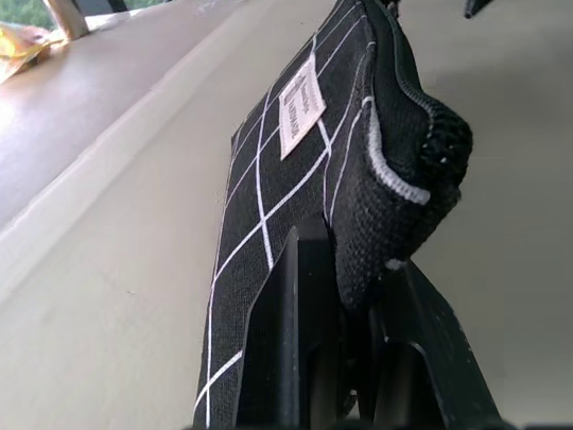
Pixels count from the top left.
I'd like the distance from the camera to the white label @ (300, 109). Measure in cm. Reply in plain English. The white label @ (300, 109) is at a depth of 15.6 cm.
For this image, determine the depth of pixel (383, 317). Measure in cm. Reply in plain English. Along the camera's viewing axis, pixel (383, 317) is 6.2 cm out.
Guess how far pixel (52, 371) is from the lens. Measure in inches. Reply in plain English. From the lens, pixel (52, 371) is about 5.8 in away.
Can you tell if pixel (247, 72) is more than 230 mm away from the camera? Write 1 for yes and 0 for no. 1
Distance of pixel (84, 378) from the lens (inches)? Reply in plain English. Measured from the camera, pixel (84, 378) is 5.6 in away.
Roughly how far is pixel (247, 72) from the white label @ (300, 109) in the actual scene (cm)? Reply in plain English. The direct distance between pixel (247, 72) and the white label @ (300, 109) works out to 19.5 cm.
